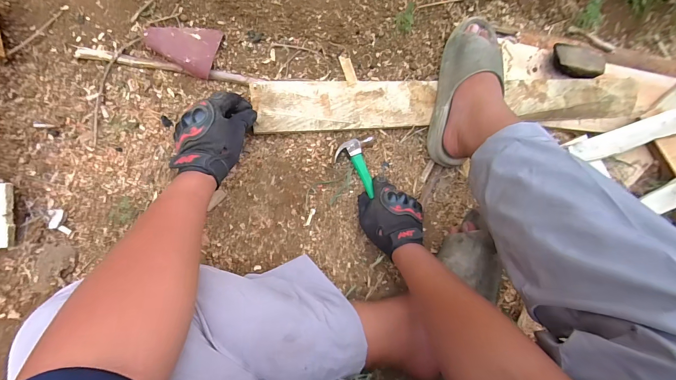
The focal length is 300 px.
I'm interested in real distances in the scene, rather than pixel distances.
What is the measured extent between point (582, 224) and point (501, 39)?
0.526m

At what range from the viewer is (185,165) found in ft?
1.292

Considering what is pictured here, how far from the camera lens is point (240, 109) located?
0.481 metres

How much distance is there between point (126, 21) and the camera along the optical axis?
488 millimetres

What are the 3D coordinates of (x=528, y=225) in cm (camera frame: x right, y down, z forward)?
(22.4, 4.2, 35.7)

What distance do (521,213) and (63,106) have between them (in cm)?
68.7

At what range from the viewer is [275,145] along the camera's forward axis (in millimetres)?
557

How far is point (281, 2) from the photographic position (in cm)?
54.2

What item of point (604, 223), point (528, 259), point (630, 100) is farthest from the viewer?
point (630, 100)

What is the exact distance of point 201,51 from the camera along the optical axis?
506 millimetres

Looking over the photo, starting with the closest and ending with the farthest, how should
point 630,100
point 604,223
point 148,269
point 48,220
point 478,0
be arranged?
point 148,269
point 604,223
point 48,220
point 478,0
point 630,100

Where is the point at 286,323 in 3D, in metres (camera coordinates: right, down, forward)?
(-0.062, 0.161, 0.365)

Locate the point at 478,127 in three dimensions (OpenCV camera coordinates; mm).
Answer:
(232, -103, 501)

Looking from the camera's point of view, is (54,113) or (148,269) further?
(54,113)

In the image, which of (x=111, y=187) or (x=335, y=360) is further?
(x=111, y=187)

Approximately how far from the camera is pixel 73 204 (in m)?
0.472

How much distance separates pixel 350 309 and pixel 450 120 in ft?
1.251

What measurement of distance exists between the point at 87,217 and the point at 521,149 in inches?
25.92

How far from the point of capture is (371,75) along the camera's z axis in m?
0.613

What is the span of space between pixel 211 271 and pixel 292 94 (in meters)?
0.327

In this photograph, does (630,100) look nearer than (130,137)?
No

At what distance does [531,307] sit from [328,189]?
35.1cm

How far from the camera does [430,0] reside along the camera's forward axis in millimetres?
629
